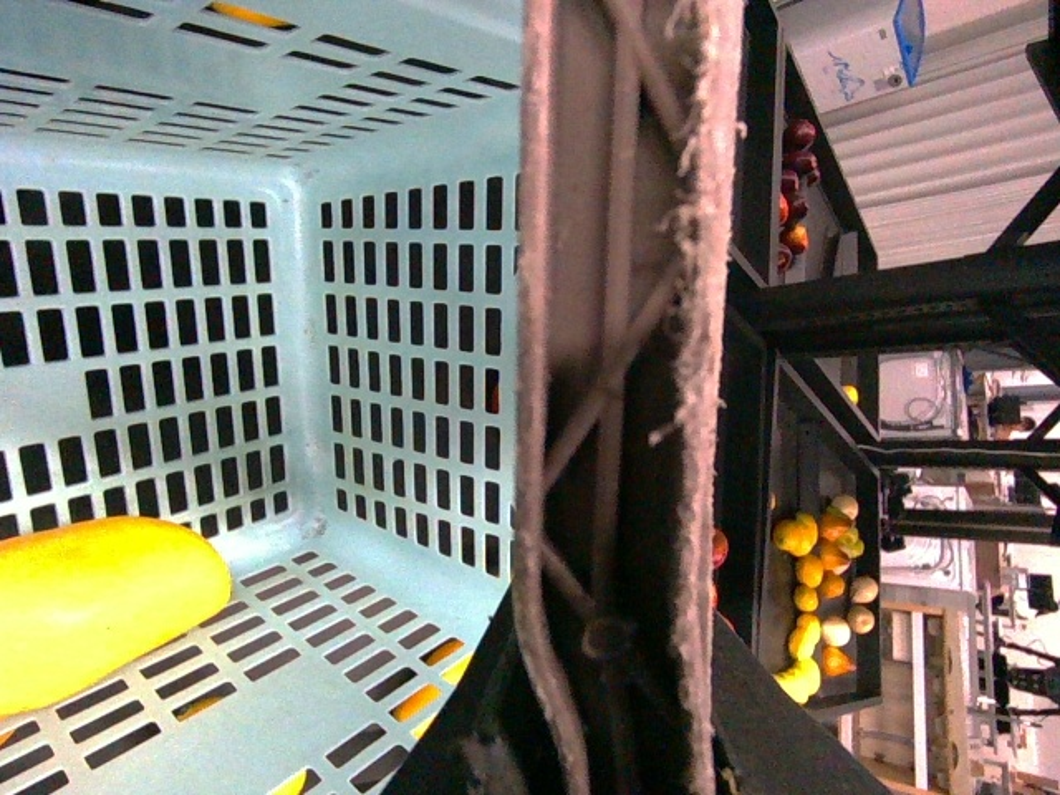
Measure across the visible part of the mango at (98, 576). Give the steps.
Actual size ≈ 6.0 cm
Opposite edges: (86, 520), (120, 667)
Apparent size = √((120 - 86)² + (667 - 520)²) = 151 px
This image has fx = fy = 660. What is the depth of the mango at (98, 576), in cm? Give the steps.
Depth = focal length × actual size / apparent size = 660 × 6.0 / 151 = 26.2 cm
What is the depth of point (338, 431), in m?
0.357
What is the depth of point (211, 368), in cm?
32.1
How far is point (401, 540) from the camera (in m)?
0.343
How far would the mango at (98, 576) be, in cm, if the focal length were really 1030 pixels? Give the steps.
Depth = focal length × actual size / apparent size = 1030 × 6.0 / 151 = 40.9 cm
